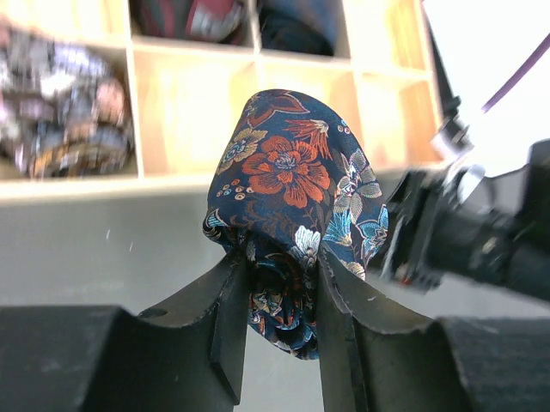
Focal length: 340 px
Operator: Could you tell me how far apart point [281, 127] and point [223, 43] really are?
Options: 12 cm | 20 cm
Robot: 20 cm
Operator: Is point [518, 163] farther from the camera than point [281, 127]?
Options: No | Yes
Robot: Yes
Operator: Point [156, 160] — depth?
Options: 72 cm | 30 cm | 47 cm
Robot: 30 cm
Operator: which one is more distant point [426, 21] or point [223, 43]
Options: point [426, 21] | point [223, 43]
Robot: point [426, 21]
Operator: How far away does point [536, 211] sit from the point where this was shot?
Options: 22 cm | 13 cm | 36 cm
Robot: 22 cm
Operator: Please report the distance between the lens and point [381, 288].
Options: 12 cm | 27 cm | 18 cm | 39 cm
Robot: 39 cm
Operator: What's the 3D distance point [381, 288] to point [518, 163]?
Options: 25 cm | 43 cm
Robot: 25 cm
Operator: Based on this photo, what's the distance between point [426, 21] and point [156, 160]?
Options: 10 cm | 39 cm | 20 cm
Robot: 39 cm
